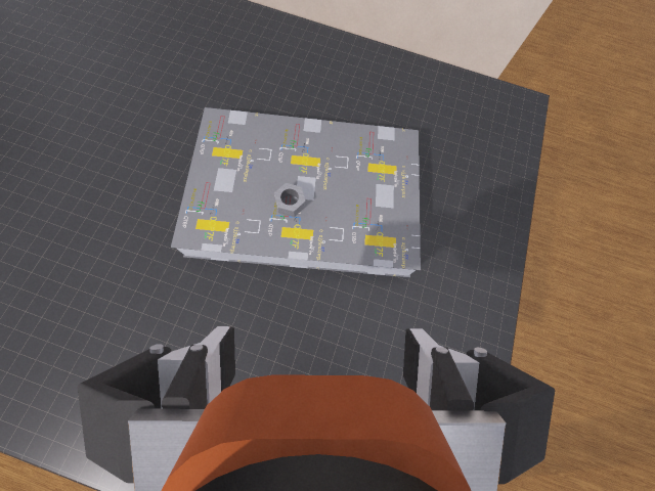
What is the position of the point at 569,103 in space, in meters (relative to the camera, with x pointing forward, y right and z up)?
(1.580, 1.192, 0.698)

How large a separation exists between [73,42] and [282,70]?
253 mm

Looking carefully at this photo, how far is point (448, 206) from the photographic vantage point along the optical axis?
349 mm

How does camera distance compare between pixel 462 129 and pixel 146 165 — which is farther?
pixel 462 129

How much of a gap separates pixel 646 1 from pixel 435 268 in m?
2.73

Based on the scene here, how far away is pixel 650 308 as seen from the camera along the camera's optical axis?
1.28 meters

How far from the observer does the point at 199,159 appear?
0.31 meters

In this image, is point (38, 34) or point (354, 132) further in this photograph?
point (38, 34)

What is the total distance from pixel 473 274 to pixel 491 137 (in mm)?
173

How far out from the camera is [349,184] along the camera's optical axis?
314 mm

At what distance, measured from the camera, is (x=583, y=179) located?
1.45m

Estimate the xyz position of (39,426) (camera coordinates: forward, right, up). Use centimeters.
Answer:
(26.2, -23.5, -14.8)

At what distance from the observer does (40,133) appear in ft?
1.13

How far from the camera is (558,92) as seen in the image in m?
1.60

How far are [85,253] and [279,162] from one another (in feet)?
0.68

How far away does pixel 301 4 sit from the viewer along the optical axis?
683 millimetres

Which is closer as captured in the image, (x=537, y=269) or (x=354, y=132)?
(x=354, y=132)
